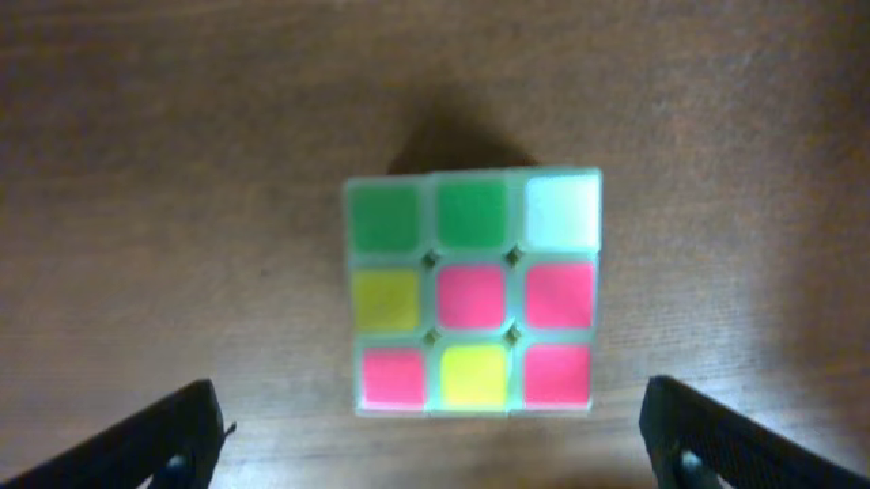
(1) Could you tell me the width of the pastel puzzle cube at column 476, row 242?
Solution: Roughly 5.5 cm.
